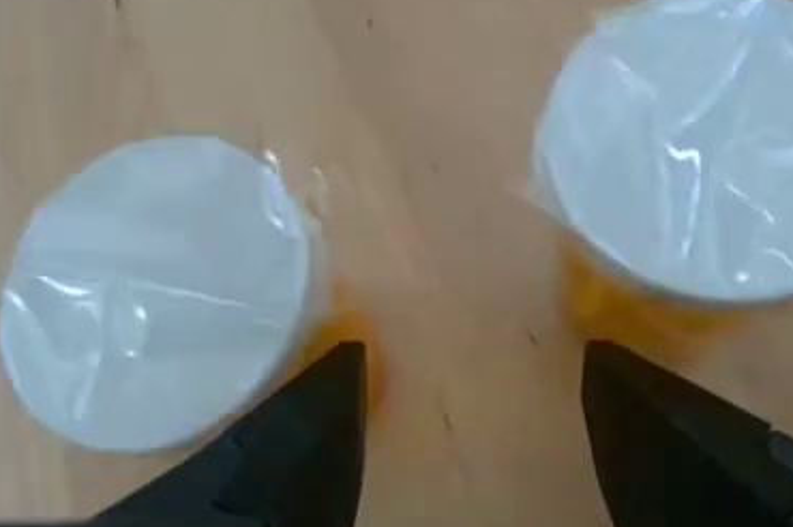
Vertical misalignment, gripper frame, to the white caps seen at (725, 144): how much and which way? up by 3.8 cm
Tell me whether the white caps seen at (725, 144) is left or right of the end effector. right
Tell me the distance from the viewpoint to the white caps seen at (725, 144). 8.6 cm
